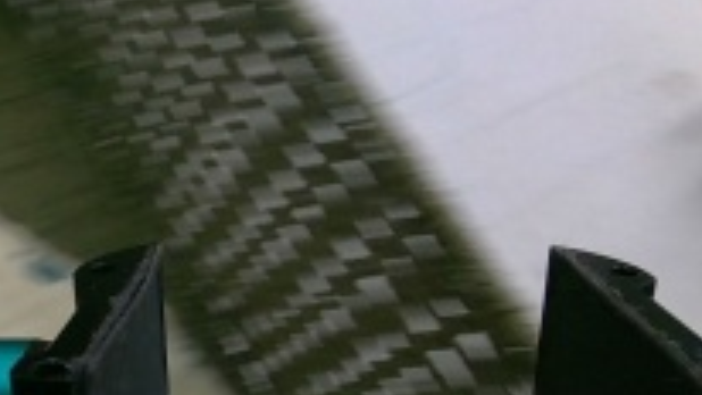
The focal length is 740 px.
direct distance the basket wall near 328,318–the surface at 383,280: 2.8 cm
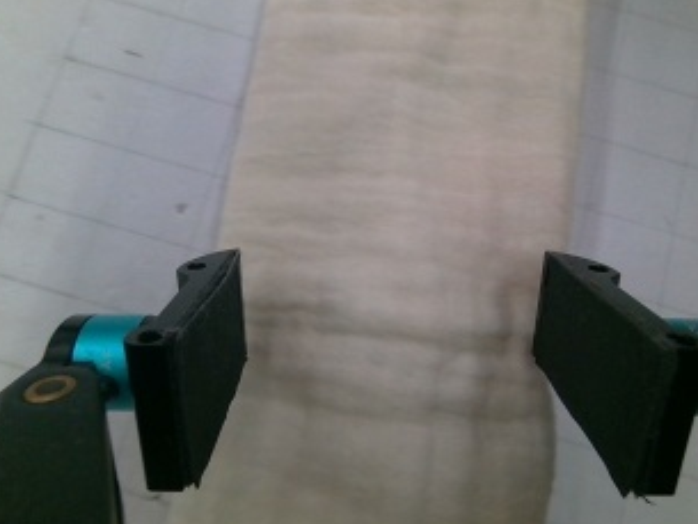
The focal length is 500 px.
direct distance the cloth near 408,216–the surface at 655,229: 7.9 cm
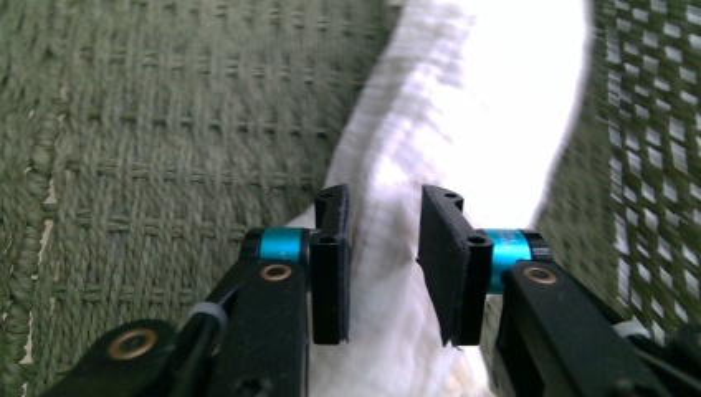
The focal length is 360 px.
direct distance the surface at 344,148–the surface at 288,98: 3.1 cm
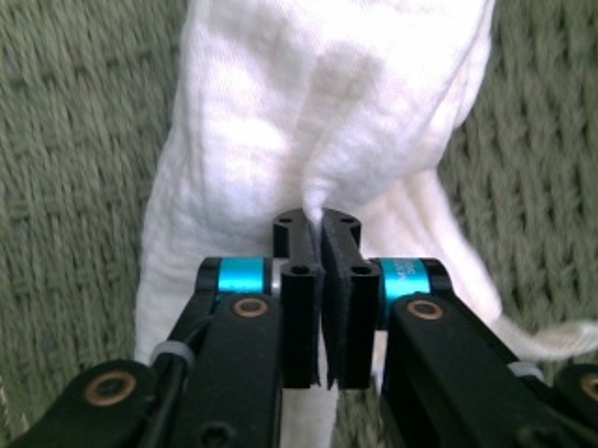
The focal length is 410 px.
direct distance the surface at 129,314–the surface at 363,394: 8.2 cm
